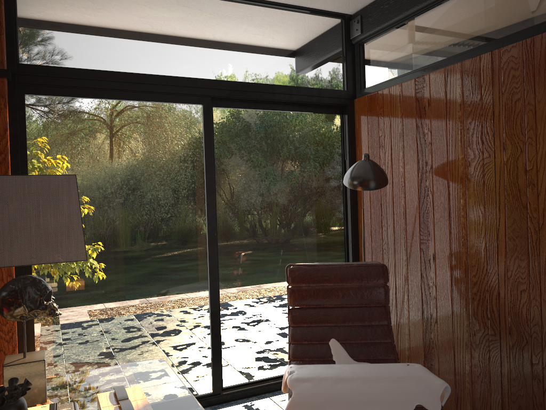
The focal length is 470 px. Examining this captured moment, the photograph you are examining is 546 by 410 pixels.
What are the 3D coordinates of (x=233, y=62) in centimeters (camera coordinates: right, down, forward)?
(-25, -91, 303)

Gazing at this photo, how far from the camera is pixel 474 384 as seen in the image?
8.30 feet

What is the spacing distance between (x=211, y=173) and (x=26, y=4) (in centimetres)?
135

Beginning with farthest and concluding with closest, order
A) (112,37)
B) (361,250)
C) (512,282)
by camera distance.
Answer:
(361,250) → (112,37) → (512,282)

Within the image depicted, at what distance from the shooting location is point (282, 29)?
3183mm

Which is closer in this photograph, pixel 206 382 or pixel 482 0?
pixel 482 0

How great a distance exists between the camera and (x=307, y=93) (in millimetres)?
3246

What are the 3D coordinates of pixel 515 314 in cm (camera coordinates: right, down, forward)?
(118, 53, 229)

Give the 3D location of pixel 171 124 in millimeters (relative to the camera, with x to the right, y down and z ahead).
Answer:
(-610, -484, 2855)

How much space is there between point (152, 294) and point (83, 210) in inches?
24.6

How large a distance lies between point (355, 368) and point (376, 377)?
4.3 inches

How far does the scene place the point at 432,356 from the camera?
2.80 metres

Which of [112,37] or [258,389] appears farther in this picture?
[258,389]

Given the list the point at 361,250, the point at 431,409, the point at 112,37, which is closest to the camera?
the point at 431,409

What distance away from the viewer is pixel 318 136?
335cm

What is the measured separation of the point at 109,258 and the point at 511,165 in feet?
7.16

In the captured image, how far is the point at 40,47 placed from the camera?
2.55 m

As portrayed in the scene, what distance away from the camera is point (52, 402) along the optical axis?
1.53m

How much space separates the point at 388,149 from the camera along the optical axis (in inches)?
122

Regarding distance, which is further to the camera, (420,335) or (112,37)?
(420,335)

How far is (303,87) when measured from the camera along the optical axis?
3233 millimetres

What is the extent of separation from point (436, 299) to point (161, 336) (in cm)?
164

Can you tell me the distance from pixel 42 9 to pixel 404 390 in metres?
2.59
